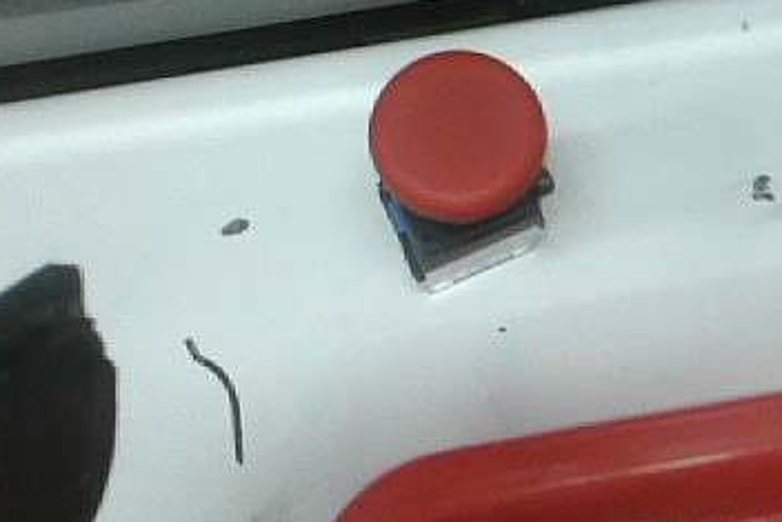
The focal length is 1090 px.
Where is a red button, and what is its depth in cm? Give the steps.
Pixel: (458, 118)
Opposite edges: (372, 136), (547, 136)
Size in pixels = 547 − 372 = 175 px
Real size ≈ 3.7 cm
Depth = focal length × real size ÷ size in pixels = 1090 × 3.7 ÷ 175 = 23.0 cm
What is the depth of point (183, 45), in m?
0.322
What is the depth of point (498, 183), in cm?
22.7
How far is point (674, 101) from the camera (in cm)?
31.1
